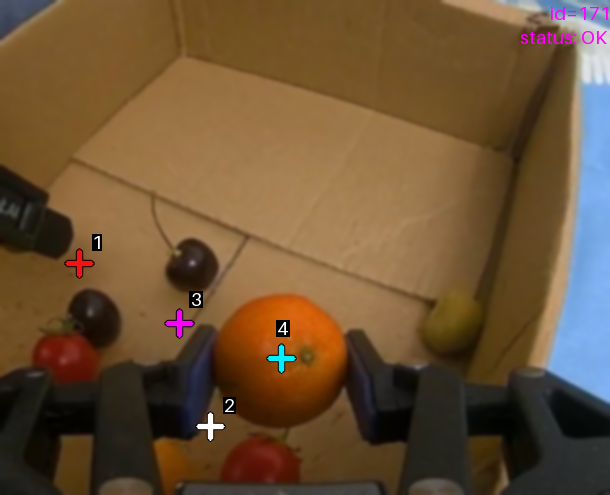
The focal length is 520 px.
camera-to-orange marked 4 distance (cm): 12.2
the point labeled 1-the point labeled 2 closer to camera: point labeled 2
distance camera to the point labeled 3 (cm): 25.6
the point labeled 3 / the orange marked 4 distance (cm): 14.6
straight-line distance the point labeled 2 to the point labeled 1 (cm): 12.1
